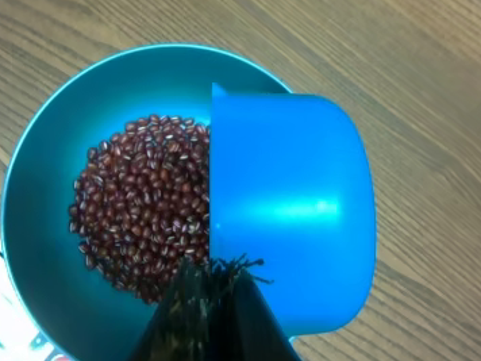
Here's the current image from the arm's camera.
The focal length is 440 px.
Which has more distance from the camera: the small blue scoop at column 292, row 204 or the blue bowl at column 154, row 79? Given the blue bowl at column 154, row 79 and the small blue scoop at column 292, row 204, the farther one from the lens is the blue bowl.
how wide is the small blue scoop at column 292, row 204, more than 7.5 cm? No.
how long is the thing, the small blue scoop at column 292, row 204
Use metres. Tip to tip, the small blue scoop at column 292, row 204 measures about 0.07 m.
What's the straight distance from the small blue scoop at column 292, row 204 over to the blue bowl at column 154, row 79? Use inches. Taking depth into account, the small blue scoop at column 292, row 204 and the blue bowl at column 154, row 79 are 6 in apart.
